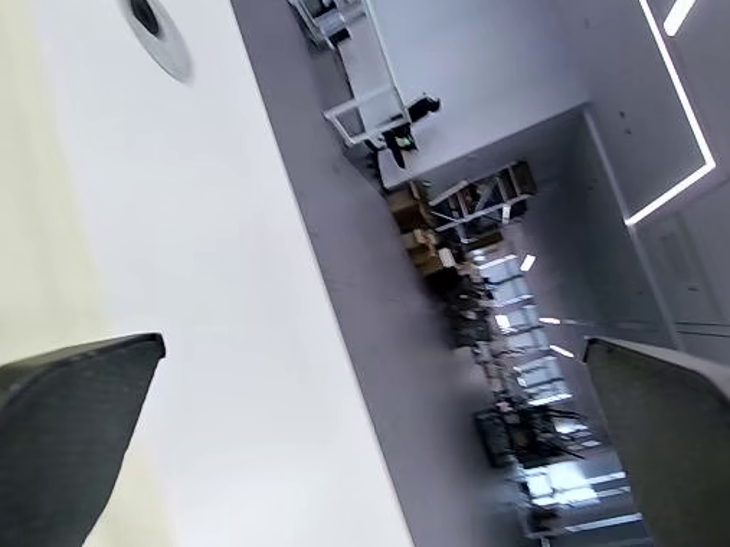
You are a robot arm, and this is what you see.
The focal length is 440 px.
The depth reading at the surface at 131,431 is 8.5 cm.
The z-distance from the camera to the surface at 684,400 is 6.3 cm.
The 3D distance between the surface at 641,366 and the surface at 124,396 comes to 9.5 cm.
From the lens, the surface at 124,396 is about 8.2 cm away.
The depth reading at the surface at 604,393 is 8.9 cm.
